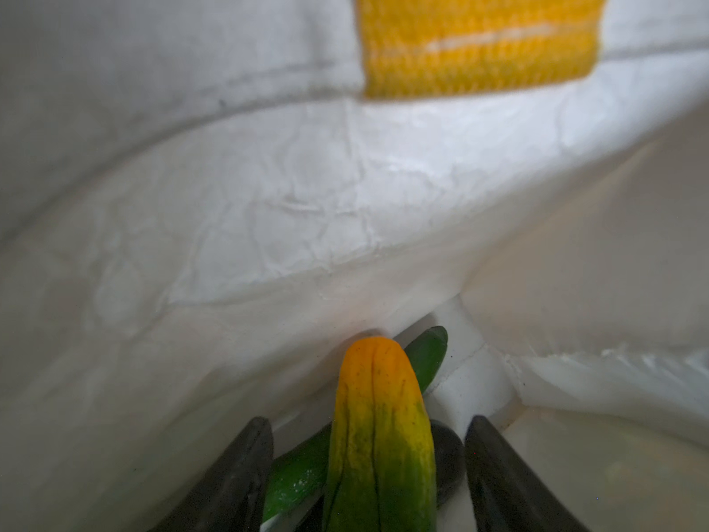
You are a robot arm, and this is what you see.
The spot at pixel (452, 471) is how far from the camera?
around 0.165m
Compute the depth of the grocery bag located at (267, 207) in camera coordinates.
around 0.054m
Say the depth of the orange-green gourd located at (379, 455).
around 0.095m
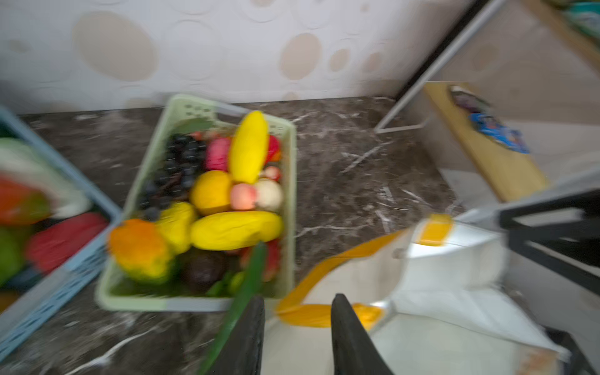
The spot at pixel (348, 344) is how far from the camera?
around 0.067m
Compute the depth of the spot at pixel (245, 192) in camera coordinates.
around 0.303m
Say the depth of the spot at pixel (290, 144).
around 0.383m
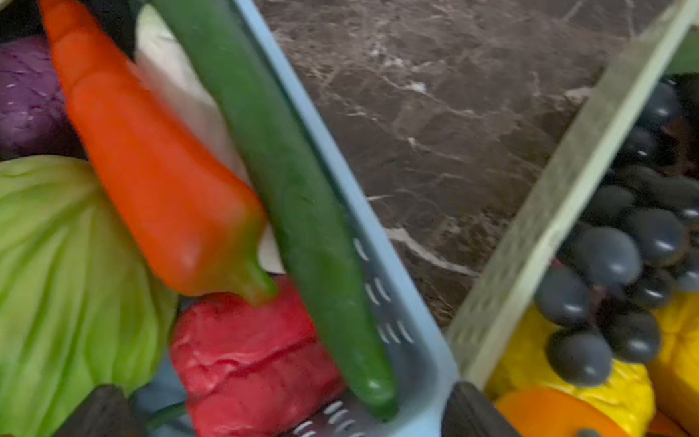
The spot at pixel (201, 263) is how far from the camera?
around 0.138m
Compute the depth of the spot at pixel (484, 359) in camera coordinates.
around 0.155m
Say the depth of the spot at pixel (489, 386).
around 0.171m
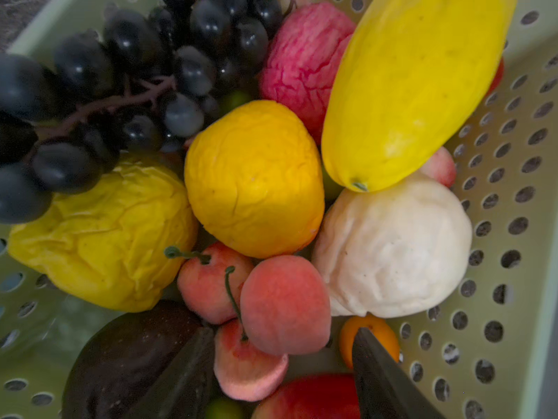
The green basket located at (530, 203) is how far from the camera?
around 0.101m
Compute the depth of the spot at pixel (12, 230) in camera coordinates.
around 0.088m
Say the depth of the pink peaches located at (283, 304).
around 0.092m
